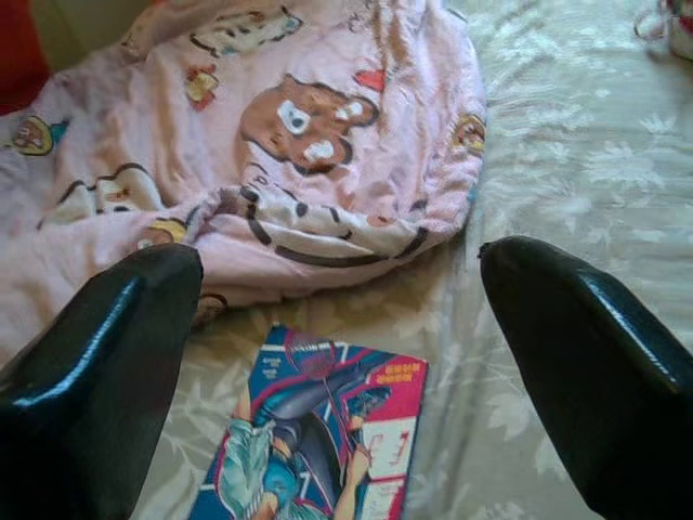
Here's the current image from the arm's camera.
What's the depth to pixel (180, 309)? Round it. 9 centimetres.
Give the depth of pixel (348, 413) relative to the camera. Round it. 32 centimetres.
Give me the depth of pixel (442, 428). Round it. 31 centimetres.
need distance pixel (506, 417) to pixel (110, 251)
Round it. 33 centimetres.
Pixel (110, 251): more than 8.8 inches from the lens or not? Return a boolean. True
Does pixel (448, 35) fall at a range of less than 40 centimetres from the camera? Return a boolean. False
